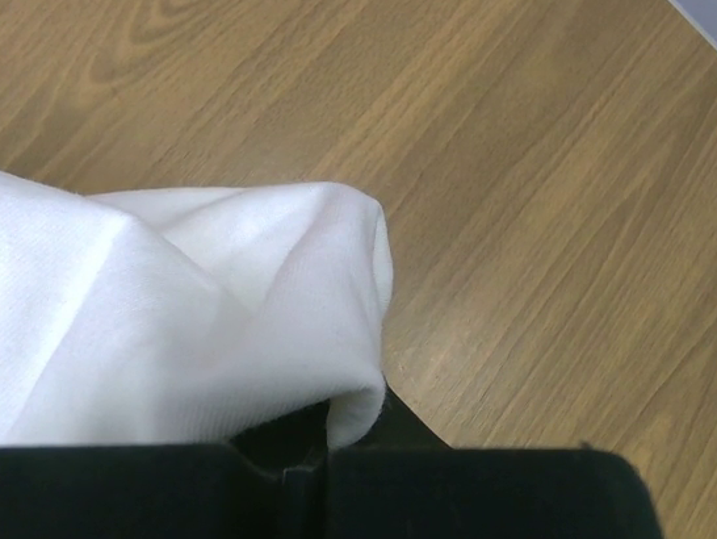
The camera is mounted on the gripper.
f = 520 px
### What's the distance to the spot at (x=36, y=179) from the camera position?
About 7.9 inches

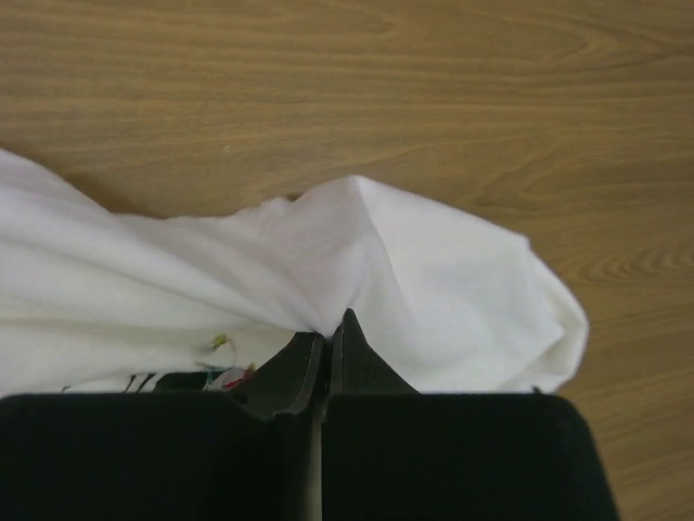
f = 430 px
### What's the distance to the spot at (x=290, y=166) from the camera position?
About 9.2 inches

